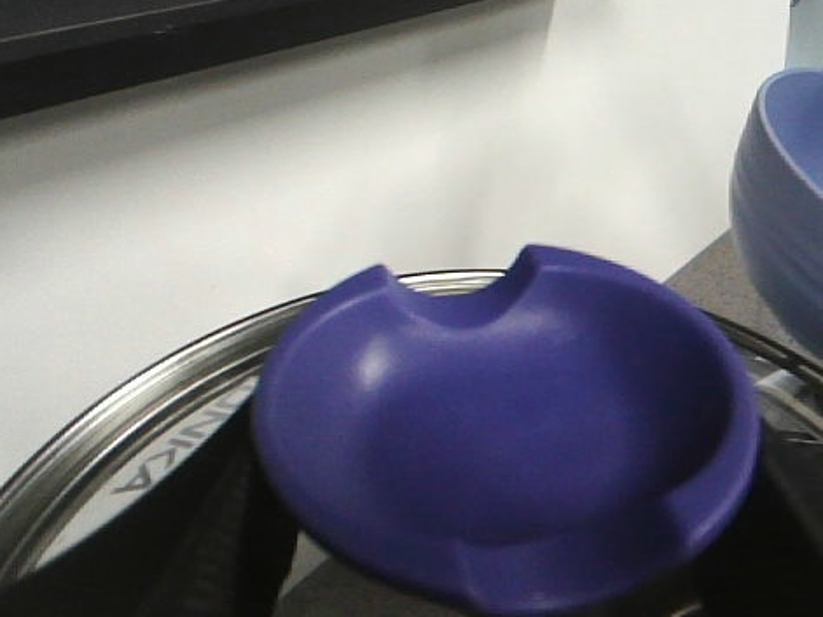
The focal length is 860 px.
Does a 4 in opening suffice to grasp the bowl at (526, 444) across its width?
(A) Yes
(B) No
(A) Yes
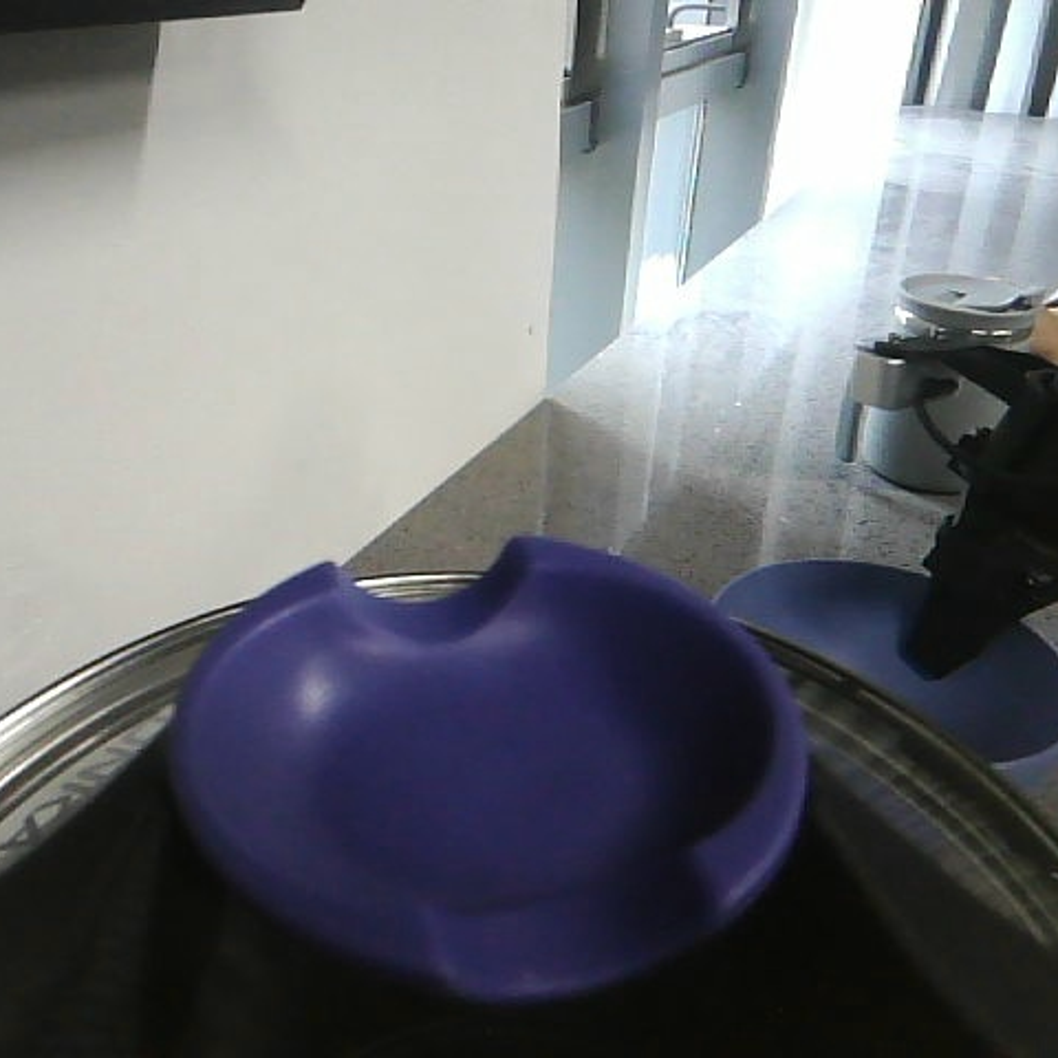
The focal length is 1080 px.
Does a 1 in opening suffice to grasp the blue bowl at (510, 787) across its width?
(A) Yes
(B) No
(B) No
